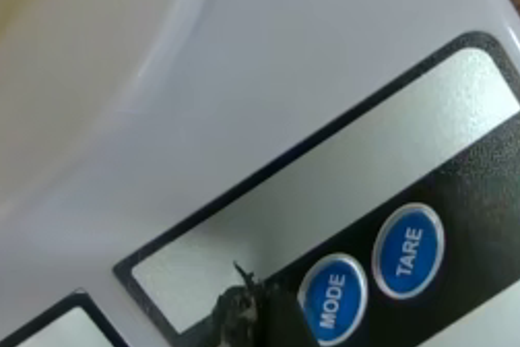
To set a cup down right next to the TARE button @ column 405, row 257, which side of the image should it go on, left or right?
Right.
If this photo were flipped horizontally, which side would the white scale @ column 355, row 104 be on, left or right?
Left.
